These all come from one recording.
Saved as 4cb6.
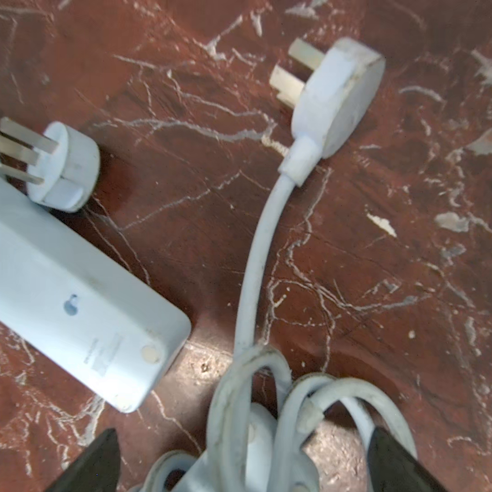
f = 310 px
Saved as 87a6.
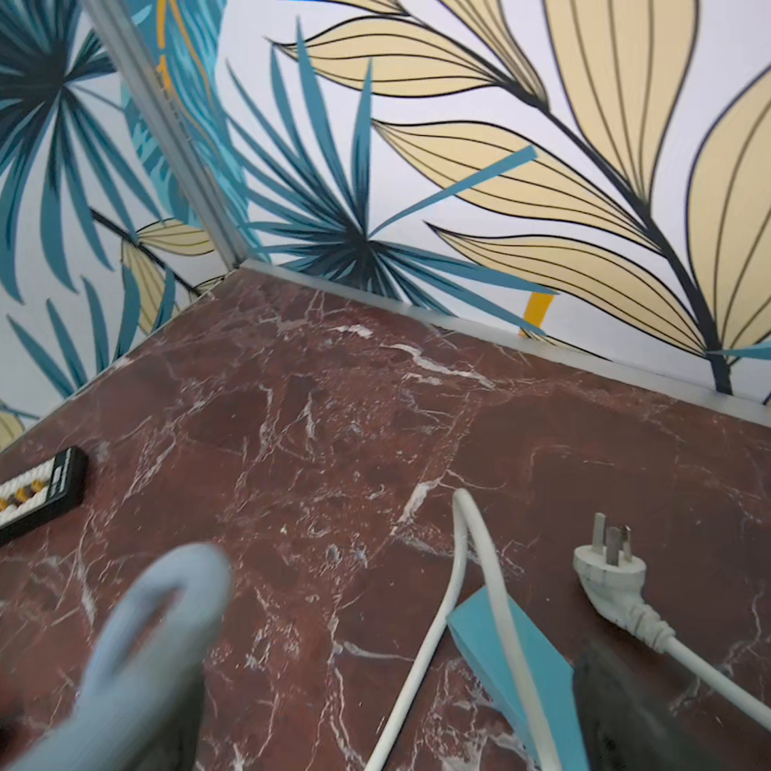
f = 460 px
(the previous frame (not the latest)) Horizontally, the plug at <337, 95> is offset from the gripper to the right.
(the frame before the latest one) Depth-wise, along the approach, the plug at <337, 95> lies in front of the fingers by 5.5 centimetres.
